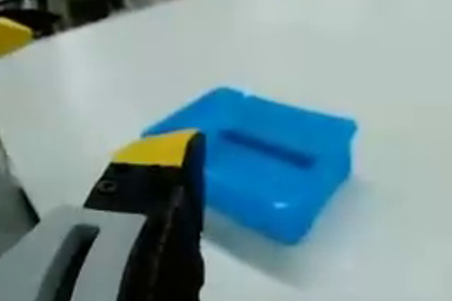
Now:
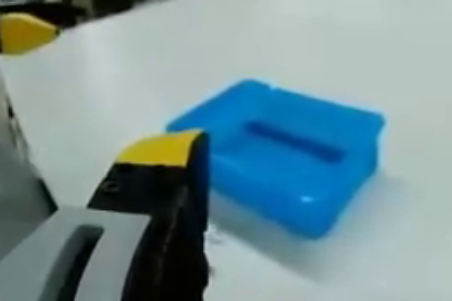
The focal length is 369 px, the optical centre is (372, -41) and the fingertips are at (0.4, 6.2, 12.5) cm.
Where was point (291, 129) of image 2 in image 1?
[263, 136]
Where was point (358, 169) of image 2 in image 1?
[331, 175]
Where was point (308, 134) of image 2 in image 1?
[280, 141]
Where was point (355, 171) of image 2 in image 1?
[328, 176]
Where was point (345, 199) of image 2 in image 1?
[318, 204]
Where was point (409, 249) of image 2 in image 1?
[384, 253]
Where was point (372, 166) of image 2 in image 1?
[345, 171]
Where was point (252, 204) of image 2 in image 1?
[228, 211]
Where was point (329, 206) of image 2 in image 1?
[303, 211]
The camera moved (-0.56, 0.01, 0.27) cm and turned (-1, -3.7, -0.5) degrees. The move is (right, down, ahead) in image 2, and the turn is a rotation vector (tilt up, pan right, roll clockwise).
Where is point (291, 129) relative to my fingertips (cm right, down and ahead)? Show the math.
Same point in image 1: (263, 136)
Lens distortion: too large to triangulate
Depth ≈ 34.2 cm
Right of the camera ≈ -8.3 cm
Down from the camera ≈ 17.3 cm
Offset = (right, down, depth) − fingertips = (-8.3, 17.3, 34.2) − (0.4, 6.2, 12.5) = (-8.7, 11.1, 21.7) cm
Between the fingers? no
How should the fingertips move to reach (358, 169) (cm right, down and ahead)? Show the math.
Same point in image 1: (331, 175)
Lens distortion: too large to triangulate
Depth ≈ 25.4 cm
Right of the camera ≈ -1.1 cm
Down from the camera ≈ 16.3 cm
Offset = (right, down, depth) − fingertips = (-1.1, 16.3, 25.4) − (0.4, 6.2, 12.5) = (-1.5, 10.1, 12.9) cm
Between the fingers? no
